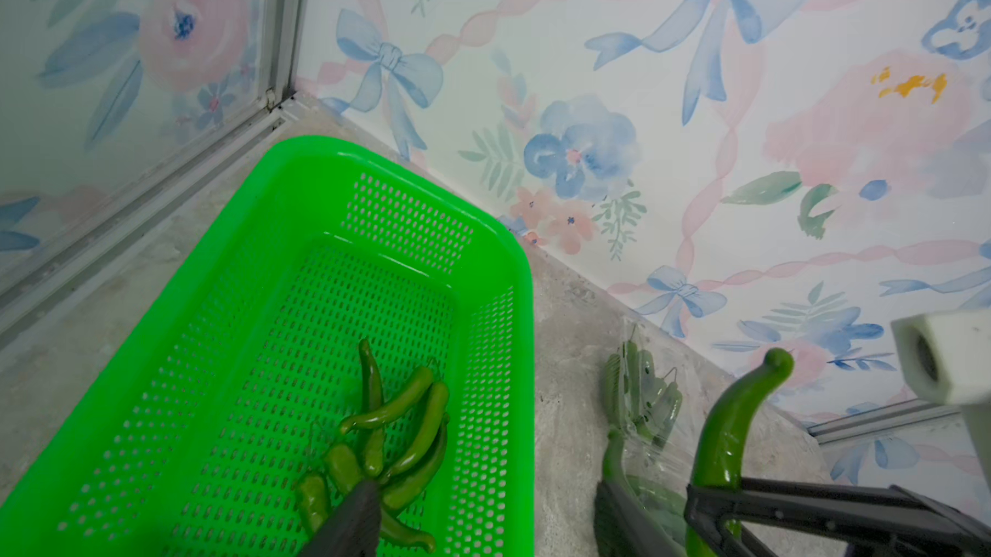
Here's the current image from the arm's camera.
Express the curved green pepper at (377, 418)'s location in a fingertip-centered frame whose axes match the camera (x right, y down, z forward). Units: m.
[-0.090, 0.052, 0.204]
